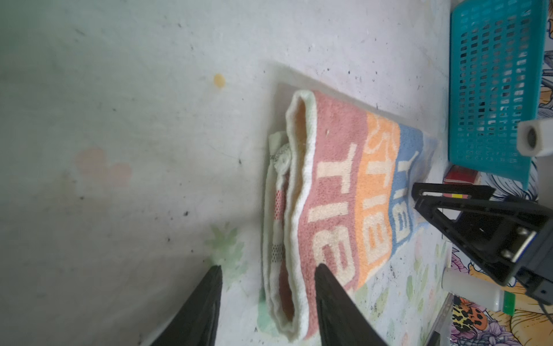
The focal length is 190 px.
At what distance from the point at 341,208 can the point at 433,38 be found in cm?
34.4

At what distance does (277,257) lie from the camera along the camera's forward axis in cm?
11.4

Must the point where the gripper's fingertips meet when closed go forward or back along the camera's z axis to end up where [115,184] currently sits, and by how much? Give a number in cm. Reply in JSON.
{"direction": "back", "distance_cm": 2.1}

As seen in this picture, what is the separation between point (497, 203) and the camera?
16.5cm

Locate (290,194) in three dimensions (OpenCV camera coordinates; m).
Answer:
(0.011, 0.015, 0.108)

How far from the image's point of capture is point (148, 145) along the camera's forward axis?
78 millimetres

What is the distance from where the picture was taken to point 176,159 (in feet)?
0.279

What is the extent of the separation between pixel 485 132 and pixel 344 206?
0.414 meters

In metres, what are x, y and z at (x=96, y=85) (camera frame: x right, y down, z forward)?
(-0.061, -0.026, 0.068)

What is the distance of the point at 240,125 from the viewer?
10.2cm

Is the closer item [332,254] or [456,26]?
[332,254]

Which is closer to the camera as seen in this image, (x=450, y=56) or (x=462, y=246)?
(x=462, y=246)

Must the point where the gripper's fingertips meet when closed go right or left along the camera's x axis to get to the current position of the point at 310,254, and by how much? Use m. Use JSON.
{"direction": "right", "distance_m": 0.025}

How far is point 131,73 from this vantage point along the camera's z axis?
0.073 meters

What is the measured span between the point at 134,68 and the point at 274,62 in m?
0.070

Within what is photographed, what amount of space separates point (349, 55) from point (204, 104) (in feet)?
0.440

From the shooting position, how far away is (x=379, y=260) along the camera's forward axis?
0.547ft

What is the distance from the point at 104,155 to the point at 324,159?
0.337 ft

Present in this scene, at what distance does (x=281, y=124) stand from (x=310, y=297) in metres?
0.095

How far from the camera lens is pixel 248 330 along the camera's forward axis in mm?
115

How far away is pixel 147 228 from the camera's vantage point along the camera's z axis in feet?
0.263

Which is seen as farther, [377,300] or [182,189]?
[377,300]

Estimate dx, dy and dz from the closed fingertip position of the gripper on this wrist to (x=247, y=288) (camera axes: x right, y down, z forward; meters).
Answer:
(-0.012, 0.016, 0.019)

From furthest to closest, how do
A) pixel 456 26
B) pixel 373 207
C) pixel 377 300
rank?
pixel 456 26, pixel 377 300, pixel 373 207

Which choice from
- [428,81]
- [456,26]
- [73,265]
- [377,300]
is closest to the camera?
[73,265]

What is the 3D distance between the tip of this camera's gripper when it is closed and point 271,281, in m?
0.023

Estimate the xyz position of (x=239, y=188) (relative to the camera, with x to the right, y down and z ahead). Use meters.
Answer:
(-0.017, 0.011, 0.105)
